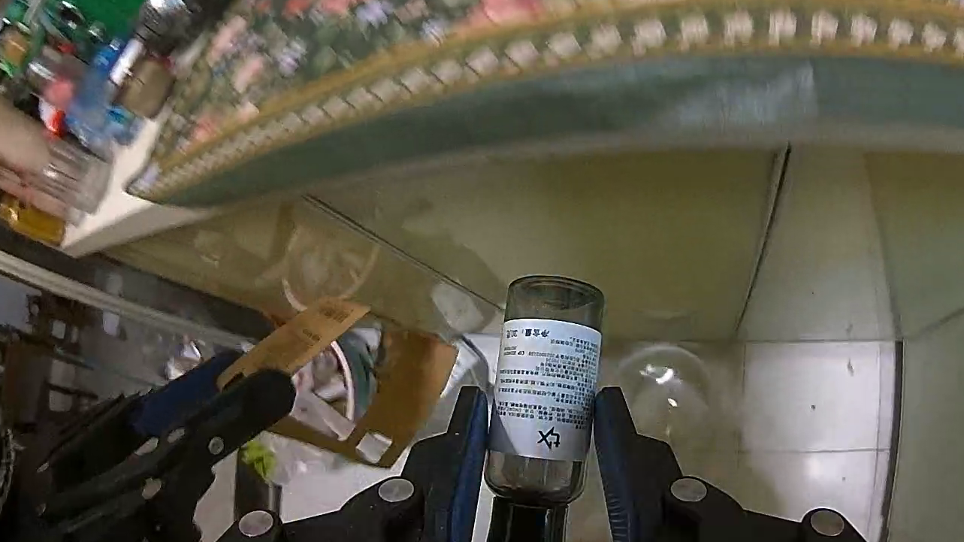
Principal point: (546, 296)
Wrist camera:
**where is the white label relative to the camera? answer as x, y, z in inches, using x right, y down, z forward.**
(0.1, 0.9, 4.2)

